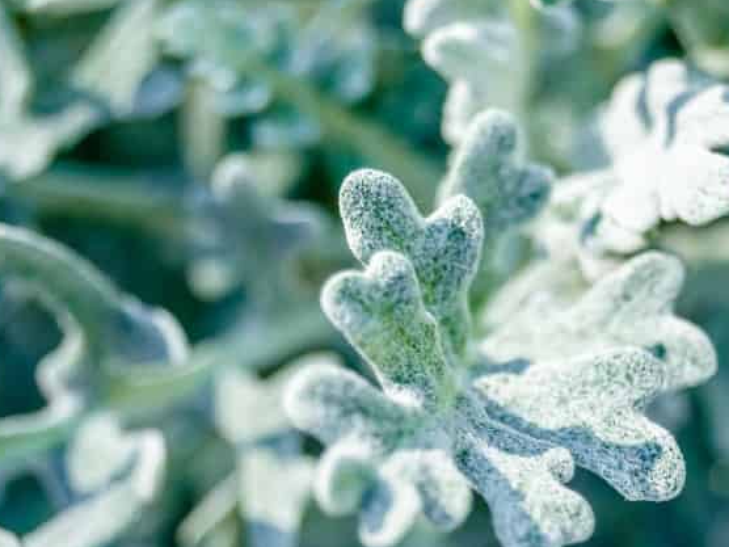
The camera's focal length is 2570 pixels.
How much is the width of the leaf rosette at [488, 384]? 4.3 cm
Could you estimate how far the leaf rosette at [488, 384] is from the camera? 29.7 cm
